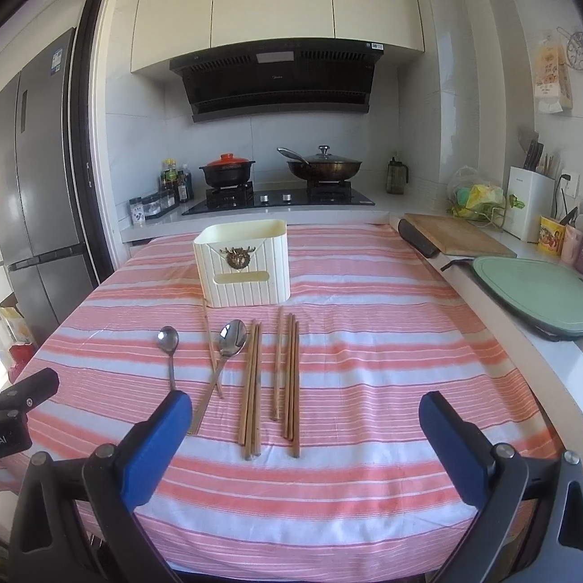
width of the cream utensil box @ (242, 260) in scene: 6.1 inches
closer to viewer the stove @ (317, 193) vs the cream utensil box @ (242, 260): the cream utensil box
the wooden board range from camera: 23.8 inches
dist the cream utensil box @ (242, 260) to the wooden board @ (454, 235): 20.5 inches
